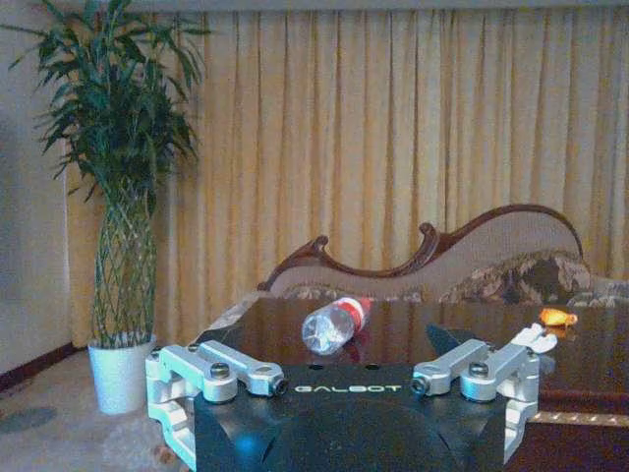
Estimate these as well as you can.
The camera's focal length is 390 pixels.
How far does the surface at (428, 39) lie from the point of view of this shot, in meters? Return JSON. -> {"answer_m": 2.481}
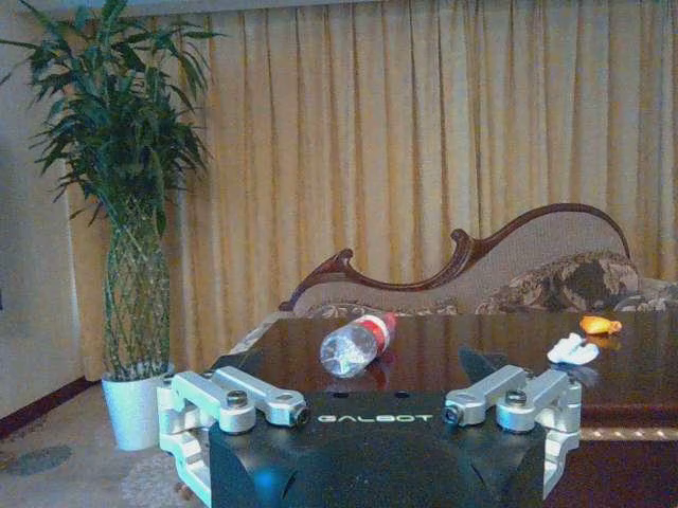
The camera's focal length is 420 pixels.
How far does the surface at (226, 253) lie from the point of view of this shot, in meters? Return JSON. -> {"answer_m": 2.666}
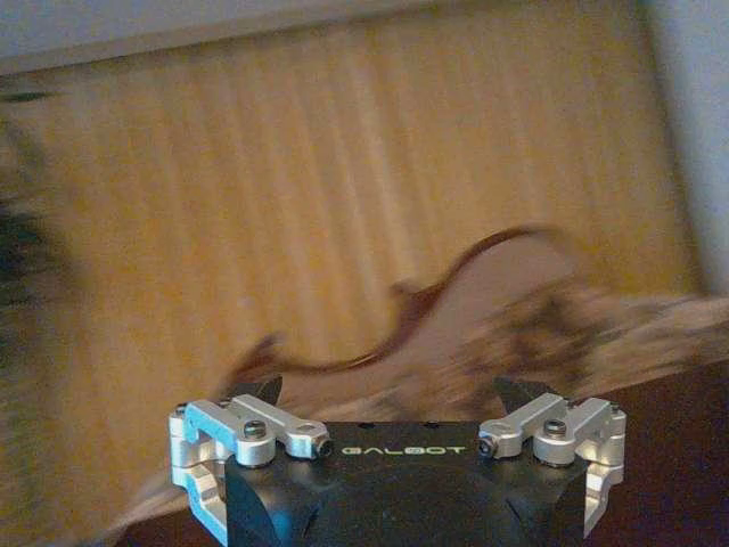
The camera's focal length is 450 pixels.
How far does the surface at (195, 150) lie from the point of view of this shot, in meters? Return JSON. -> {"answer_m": 1.771}
